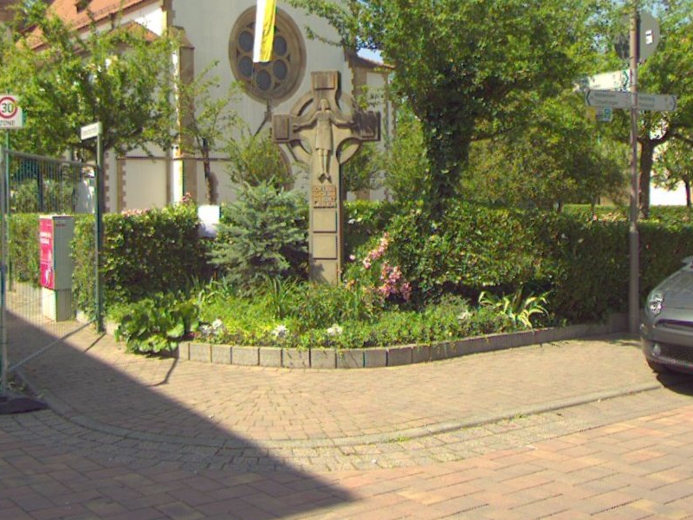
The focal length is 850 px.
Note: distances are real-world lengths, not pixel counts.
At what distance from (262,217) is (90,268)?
7.32 feet

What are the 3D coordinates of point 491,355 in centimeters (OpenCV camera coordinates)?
(141, 91, 876)

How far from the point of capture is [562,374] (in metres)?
8.19

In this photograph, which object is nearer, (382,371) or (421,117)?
(382,371)

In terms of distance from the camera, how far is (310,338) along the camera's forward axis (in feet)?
27.6

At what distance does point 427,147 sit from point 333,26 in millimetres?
1851

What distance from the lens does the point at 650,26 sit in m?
12.4

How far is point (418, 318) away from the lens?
920 centimetres

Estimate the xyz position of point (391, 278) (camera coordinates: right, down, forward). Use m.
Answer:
(0.50, 0.21, 10.36)

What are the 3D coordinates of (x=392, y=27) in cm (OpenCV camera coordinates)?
(52, -261, 998)

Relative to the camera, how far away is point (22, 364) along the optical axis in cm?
820

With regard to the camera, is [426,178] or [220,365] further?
[426,178]

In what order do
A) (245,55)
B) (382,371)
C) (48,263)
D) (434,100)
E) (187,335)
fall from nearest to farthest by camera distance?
(382,371), (187,335), (434,100), (48,263), (245,55)

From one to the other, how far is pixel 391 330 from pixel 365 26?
330 centimetres

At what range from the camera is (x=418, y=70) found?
9.71 m

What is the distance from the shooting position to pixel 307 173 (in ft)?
33.9

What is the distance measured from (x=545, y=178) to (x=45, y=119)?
575 inches

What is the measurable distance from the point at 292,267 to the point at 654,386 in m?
4.59

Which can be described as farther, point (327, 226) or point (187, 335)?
point (327, 226)

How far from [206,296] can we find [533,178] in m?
15.4

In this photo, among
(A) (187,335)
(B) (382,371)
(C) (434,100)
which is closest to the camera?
(B) (382,371)

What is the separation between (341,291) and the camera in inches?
379

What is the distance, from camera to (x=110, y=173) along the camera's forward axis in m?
38.8
